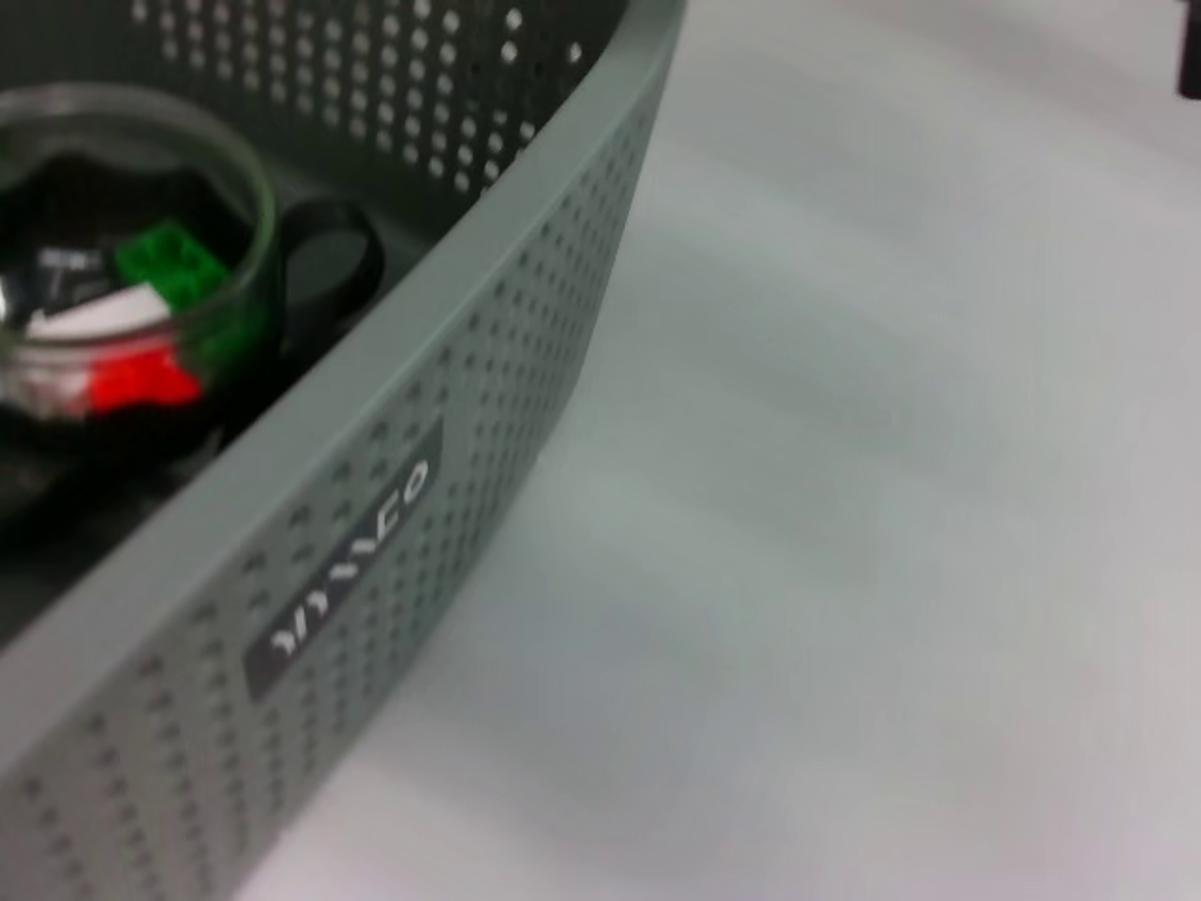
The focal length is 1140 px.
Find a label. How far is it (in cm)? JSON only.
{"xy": [293, 629], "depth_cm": 19.1}
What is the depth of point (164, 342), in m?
0.217
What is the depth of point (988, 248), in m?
0.451
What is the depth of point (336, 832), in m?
0.269
